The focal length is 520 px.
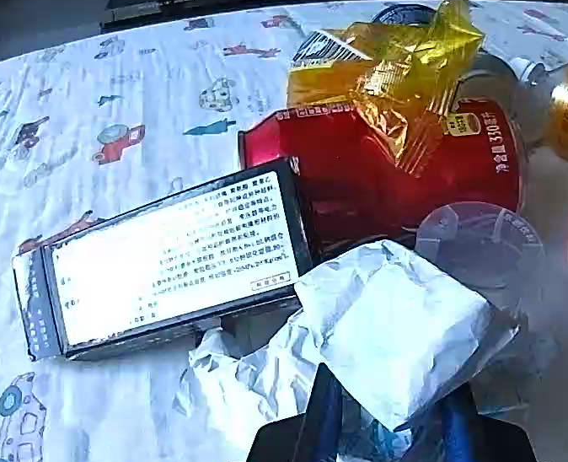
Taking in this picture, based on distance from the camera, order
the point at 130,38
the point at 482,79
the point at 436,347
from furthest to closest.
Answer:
the point at 130,38
the point at 482,79
the point at 436,347

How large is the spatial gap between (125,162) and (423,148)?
188mm

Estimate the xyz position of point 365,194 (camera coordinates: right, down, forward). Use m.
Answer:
(0.029, -0.013, 0.184)

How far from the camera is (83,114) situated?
35.4 cm

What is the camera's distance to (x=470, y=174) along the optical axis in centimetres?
18.2

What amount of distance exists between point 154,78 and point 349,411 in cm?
34.4

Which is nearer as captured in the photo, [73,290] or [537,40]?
[73,290]

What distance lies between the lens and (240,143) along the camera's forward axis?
19.8 cm

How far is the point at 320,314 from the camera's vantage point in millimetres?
102

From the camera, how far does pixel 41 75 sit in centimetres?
42.3

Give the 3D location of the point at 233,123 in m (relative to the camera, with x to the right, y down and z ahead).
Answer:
(-0.033, -0.067, 0.322)

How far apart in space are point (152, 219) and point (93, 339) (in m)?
0.049

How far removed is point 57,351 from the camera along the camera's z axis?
185mm

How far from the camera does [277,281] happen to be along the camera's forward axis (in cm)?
15.6

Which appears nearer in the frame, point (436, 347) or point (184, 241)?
point (436, 347)

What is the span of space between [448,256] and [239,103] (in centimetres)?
22.2

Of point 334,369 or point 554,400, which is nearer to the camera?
point 334,369

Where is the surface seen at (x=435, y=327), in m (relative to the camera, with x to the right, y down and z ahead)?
(0.027, 0.018, 0.091)

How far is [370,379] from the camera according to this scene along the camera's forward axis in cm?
9.2

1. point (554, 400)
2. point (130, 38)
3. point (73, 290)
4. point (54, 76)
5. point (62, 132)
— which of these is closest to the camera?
point (554, 400)

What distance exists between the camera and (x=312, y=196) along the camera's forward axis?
18.3cm

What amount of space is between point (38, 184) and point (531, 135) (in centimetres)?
29.5
